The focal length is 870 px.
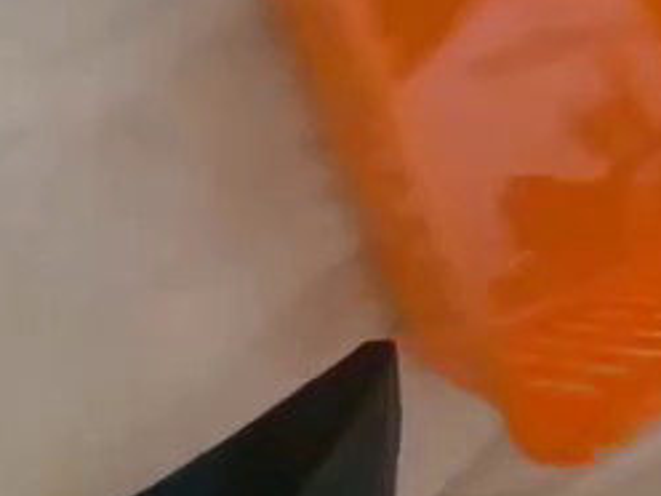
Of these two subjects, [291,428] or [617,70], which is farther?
[617,70]

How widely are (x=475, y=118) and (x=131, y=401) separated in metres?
0.085

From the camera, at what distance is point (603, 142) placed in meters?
0.187

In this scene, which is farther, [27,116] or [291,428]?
[27,116]

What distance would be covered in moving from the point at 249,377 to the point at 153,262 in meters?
0.026

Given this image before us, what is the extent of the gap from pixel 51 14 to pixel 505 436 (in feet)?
0.369

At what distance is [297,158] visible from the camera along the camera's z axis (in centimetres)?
16.7

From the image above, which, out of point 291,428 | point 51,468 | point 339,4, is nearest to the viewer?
point 291,428

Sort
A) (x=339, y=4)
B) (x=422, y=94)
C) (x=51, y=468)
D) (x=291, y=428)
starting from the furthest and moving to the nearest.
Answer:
1. (x=422, y=94)
2. (x=51, y=468)
3. (x=339, y=4)
4. (x=291, y=428)

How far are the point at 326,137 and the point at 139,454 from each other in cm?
6.5

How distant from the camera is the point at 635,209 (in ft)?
0.612

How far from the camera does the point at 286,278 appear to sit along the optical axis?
0.163 meters

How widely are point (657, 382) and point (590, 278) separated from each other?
0.061 metres

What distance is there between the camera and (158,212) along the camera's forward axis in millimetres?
159

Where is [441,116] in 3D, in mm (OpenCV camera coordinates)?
(23, -27, 176)

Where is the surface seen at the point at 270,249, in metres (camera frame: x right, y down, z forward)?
(-0.010, 0.000, 0.163)

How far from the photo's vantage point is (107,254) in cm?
15.5

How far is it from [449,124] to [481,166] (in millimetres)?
11

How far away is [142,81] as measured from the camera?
0.161 metres

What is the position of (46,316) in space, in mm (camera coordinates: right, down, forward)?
(-44, 11, 151)

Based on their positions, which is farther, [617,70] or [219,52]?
[617,70]

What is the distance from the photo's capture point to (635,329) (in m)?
0.152

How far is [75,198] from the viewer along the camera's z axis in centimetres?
15.5
